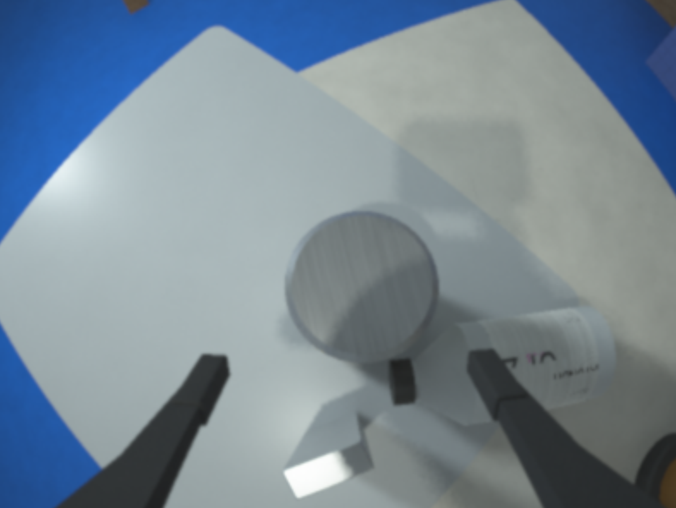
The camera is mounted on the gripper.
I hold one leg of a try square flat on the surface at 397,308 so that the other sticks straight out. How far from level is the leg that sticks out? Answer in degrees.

90°

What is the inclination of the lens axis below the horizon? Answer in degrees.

75°

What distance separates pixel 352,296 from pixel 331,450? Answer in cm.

7 centimetres

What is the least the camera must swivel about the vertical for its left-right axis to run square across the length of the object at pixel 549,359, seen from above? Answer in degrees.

90°

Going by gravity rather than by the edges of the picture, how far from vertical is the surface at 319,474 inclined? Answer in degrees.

90°

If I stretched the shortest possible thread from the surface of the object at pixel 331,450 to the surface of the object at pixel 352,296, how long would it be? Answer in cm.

4 centimetres

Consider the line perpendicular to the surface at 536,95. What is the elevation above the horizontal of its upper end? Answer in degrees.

90°

